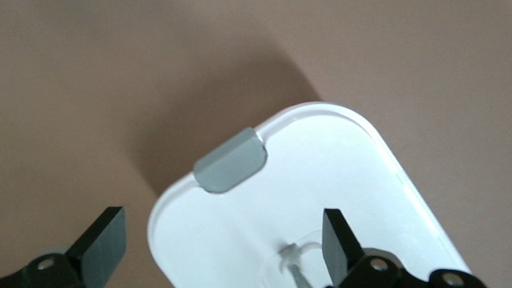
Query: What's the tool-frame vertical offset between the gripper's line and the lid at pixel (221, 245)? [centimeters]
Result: 9.0 down
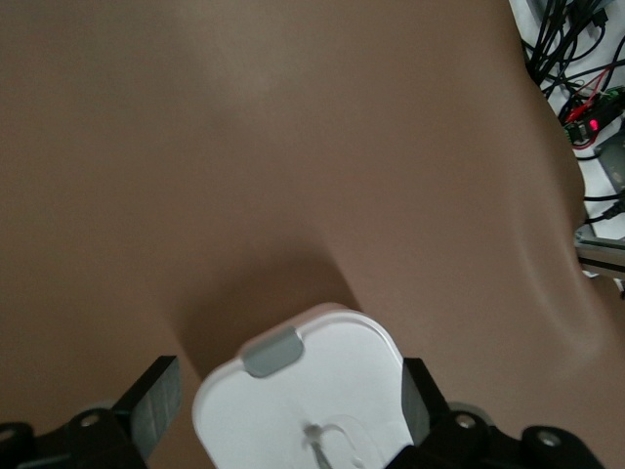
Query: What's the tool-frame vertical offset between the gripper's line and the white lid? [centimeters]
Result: 14.0 down
